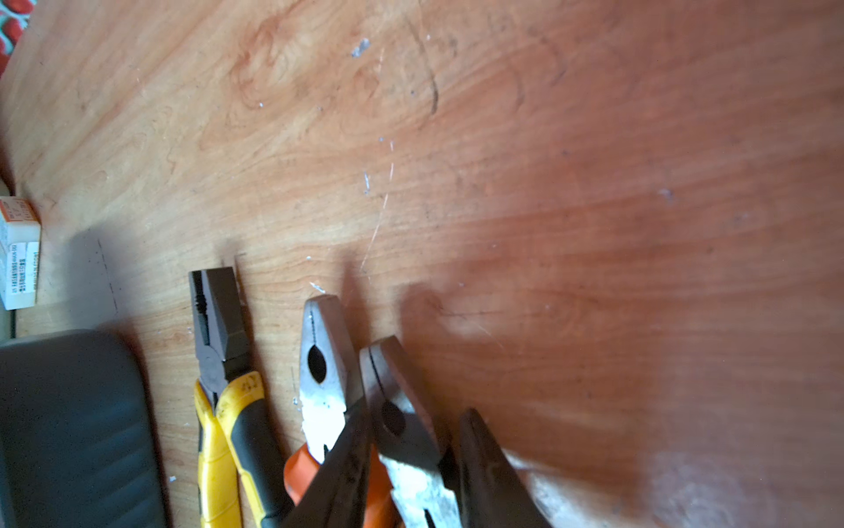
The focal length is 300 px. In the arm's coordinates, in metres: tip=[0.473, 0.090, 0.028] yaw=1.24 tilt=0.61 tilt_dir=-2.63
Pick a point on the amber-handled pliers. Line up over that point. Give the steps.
Amber-handled pliers: pixel (398, 411)
Spot straight below the gripper: (415, 427)
Error right in the picture ~ -0.004 m
Error up in the picture ~ 0.007 m
Picture right, in the arm's axes = (cos(yaw), sin(yaw)) = (cos(1.24), sin(1.24)) = (0.325, 0.946)
Picture up, in the arm's axes = (-sin(yaw), cos(yaw)) = (-0.946, 0.325)
Move = error right * picture right + error up * picture up = -0.004 * (0.325, 0.946) + 0.007 * (-0.946, 0.325) = (-0.008, -0.002) m
Goal = tip + move = (0.473, 0.090) + (-0.008, -0.002) = (0.465, 0.088) m
Length of the move = sqrt((-0.008)**2 + (-0.002)**2) = 0.008 m
Lined up before moving (within 0.02 m)? 0.008 < 0.02, so yes
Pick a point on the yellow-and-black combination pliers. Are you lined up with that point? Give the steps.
Yellow-and-black combination pliers: pixel (220, 329)
Spot straight below the gripper: (415, 427)
Error right in the picture ~ -0.100 m
Error up in the picture ~ 0.016 m
Picture right, in the arm's axes = (cos(yaw), sin(yaw)) = (cos(1.24), sin(1.24)) = (0.325, 0.946)
Picture up, in the arm's axes = (-sin(yaw), cos(yaw)) = (-0.946, 0.325)
Move = error right * picture right + error up * picture up = -0.100 * (0.325, 0.946) + 0.016 * (-0.946, 0.325) = (-0.048, -0.089) m
Goal = tip + move = (0.473, 0.090) + (-0.048, -0.089) = (0.425, 0.001) m
Length of the move = sqrt((-0.048)**2 + (-0.089)**2) = 0.101 m
Lined up (within 0.02 m)? 0.101 >= 0.02, so no
